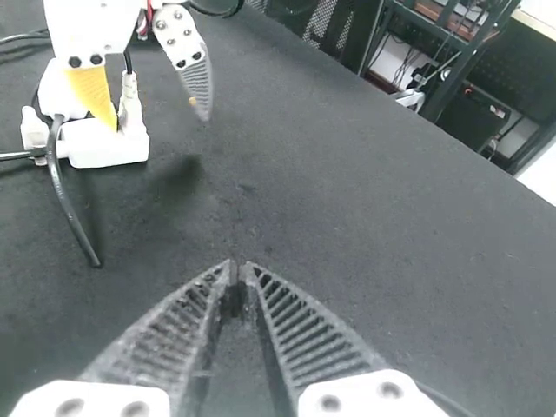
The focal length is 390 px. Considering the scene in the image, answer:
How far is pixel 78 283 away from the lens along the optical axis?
0.673ft

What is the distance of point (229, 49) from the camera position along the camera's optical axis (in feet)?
1.332

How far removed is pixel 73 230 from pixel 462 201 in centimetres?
29.9

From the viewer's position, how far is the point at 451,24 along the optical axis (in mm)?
1216

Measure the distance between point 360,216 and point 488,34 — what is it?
1.123m

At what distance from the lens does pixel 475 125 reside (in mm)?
1718

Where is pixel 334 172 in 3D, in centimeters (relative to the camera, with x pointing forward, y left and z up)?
(31.7, -4.9, 2.5)

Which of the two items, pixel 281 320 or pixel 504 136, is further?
pixel 504 136

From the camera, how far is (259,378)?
0.203 m

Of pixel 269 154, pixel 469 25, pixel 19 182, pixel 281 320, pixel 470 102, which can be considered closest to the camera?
pixel 281 320

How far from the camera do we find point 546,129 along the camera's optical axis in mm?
1600

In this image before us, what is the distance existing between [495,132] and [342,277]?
1729 mm

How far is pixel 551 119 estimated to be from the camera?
1547 millimetres

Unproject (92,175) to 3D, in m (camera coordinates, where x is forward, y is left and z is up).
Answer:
(0.253, 0.115, 0.018)

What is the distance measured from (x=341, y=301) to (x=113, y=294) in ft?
0.429

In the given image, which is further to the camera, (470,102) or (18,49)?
(470,102)

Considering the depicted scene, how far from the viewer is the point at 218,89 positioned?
352mm

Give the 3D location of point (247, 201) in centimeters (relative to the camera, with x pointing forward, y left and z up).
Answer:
(27.3, 1.8, 0.2)

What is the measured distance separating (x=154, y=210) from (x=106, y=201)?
1.13 inches

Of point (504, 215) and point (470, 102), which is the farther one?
point (470, 102)

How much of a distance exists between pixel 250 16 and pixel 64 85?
0.922 ft

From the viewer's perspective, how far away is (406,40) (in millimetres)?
1829

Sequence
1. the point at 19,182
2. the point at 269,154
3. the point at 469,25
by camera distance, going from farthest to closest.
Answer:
the point at 469,25
the point at 269,154
the point at 19,182
